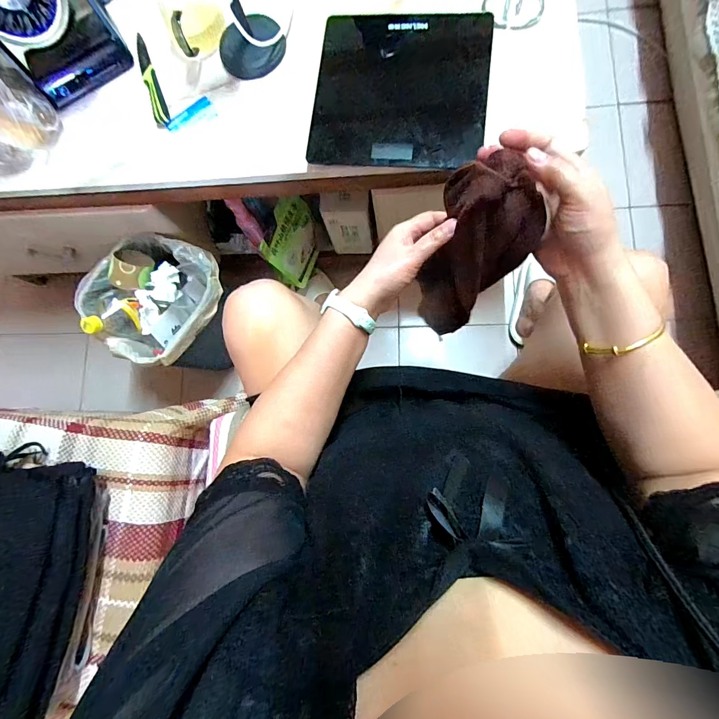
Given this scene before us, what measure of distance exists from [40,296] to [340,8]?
1169mm

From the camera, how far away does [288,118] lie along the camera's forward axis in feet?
1.904

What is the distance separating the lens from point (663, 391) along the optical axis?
0.309 meters

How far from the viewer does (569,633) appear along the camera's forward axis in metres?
0.193

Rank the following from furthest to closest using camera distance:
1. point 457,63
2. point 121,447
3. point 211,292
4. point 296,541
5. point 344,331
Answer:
1. point 211,292
2. point 121,447
3. point 457,63
4. point 344,331
5. point 296,541

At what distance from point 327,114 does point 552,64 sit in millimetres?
349

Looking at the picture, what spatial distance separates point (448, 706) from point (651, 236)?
112.8 cm

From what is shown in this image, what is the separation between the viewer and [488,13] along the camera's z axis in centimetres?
52.4

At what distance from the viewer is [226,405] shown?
67.5 cm

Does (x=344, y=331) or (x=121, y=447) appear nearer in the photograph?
(x=344, y=331)

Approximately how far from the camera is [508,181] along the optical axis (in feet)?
1.012

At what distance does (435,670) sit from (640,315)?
32.0 centimetres

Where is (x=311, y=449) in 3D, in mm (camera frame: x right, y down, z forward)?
(-51, 95, 370)

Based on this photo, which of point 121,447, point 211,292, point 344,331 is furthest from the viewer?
point 211,292

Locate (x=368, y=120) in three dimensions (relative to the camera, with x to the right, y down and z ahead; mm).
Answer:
(13, -357, 523)

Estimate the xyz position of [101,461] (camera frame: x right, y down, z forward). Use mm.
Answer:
(-413, 164, 562)

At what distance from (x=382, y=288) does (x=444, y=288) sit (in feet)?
0.305

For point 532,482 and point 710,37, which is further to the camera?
point 710,37

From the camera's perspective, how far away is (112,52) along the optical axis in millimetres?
596

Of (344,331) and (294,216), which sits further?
(294,216)

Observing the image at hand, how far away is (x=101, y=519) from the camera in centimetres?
53.9

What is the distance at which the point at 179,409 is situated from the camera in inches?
27.58

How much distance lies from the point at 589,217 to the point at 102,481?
27.84 inches
